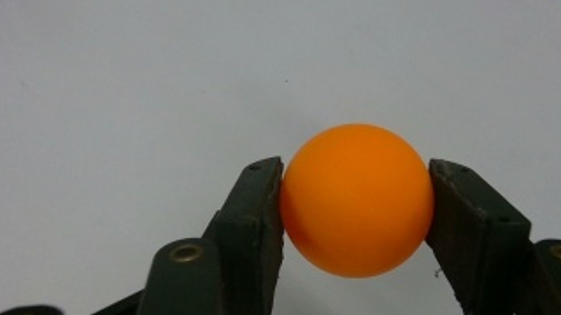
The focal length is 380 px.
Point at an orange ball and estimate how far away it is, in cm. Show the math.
Location: (356, 188)
Endpoints: (281, 200), (432, 200)
Apparent span = 432 - 281 = 151 px
Physical span ≈ 3.6 cm
Distance = focal length × physical span / apparent span = 380 × 3.6 / 151 = 9.1 cm
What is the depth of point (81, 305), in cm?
15.6
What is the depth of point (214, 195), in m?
0.18
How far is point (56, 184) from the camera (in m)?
0.18
